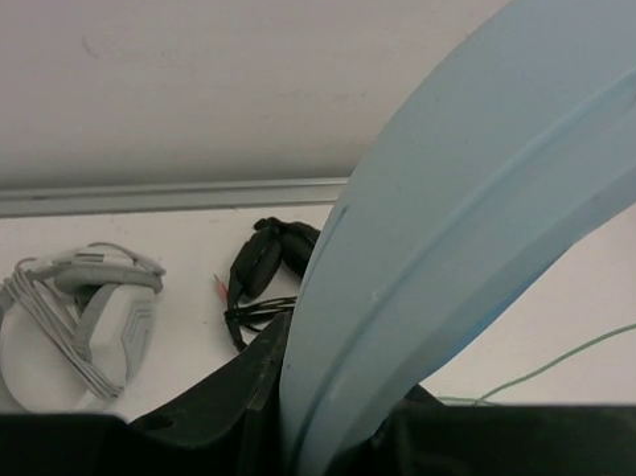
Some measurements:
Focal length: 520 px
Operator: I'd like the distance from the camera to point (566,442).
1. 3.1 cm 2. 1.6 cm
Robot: 1
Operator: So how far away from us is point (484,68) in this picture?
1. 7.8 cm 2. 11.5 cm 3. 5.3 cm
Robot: 1
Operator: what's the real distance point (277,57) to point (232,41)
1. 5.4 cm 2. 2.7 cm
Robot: 1
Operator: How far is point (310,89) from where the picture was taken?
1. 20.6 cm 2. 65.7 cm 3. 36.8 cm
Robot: 2
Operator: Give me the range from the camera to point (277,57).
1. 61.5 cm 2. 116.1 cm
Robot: 1
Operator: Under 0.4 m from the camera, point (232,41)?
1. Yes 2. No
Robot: 2
